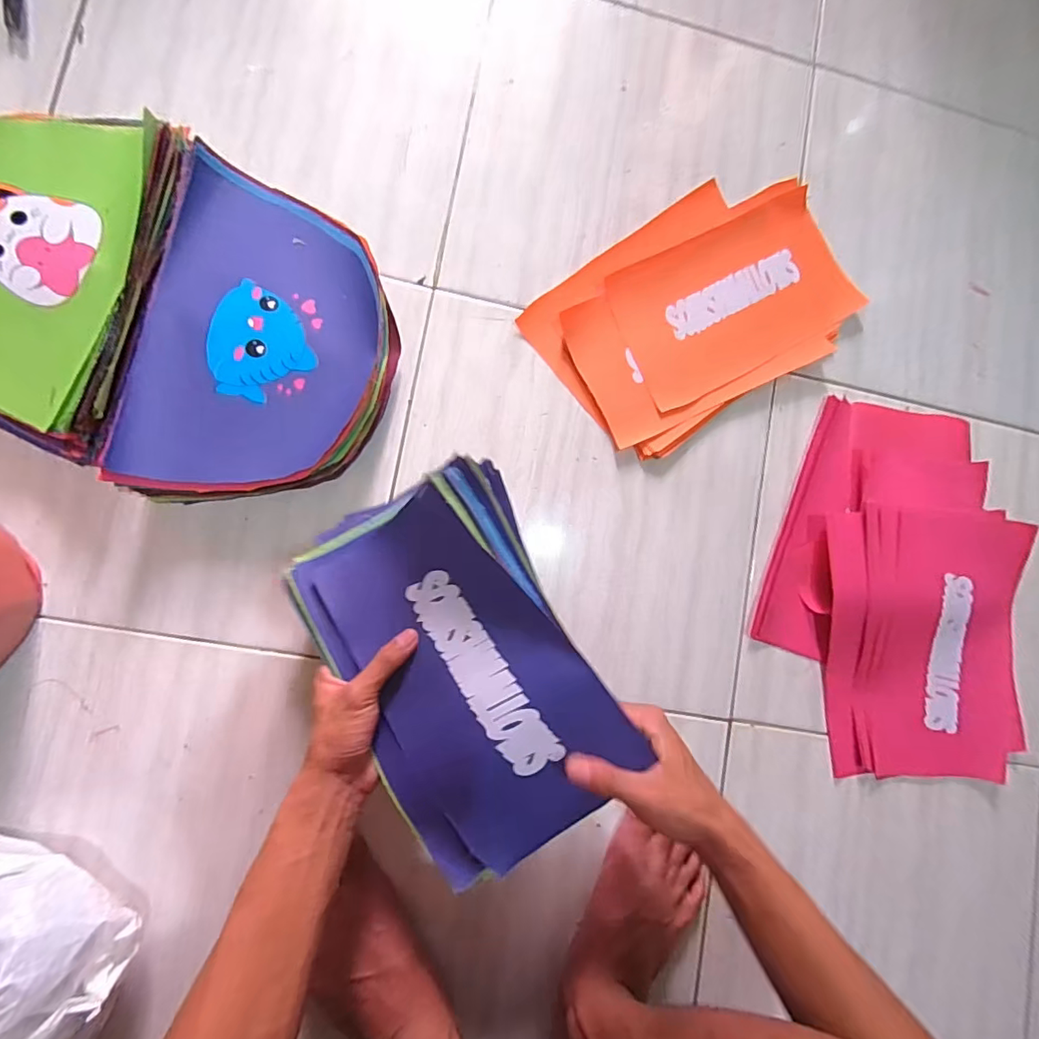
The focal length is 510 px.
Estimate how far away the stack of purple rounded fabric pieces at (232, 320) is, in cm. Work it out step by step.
Edge pixels: (257, 181), (163, 501)
Real size ≈ 32.1 cm
Size in pixels = √((257 - 163)² + (501 - 181)²) = 334 px
Depth = focal length × real size / size in pixels = 510 × 32.1 / 334 = 49.0 cm
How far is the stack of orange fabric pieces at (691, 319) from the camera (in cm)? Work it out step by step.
Edge pixels: (544, 364), (806, 188)
Real size ≈ 35.7 cm
Size in pixels = √((806 - 544)² + (364 - 188)²) = 316 px
Depth = focal length × real size / size in pixels = 510 × 35.7 / 316 = 57.6 cm
